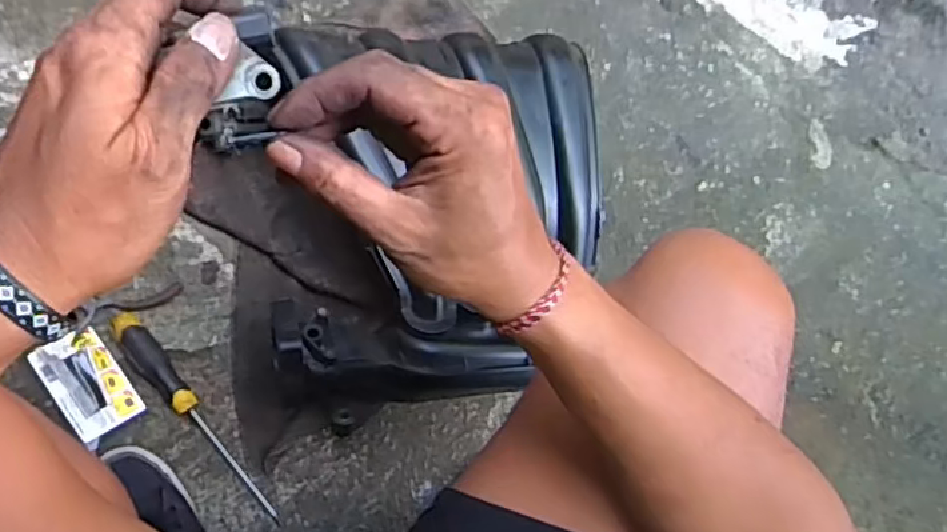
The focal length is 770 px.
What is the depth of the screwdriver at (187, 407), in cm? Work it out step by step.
Edge pixels: (112, 315), (279, 519)
Physical size across the line of sight ≈ 26.0 cm
Size in the image = sqrt((279 - 112)^2 + (519 - 315)^2) = 264 px
Distance = focal length * physical size / size in the image = 770 * 26.0 / 264 = 75.8 cm
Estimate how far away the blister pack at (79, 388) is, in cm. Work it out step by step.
Edge pixels: (34, 350), (98, 446)
Physical size across the line of sight ≈ 11.1 cm
Size in the image = sqrt((98 - 34)^2 + (446 - 350)^2) = 115 px
Distance = focal length * physical size / size in the image = 770 * 11.1 / 115 = 74.3 cm
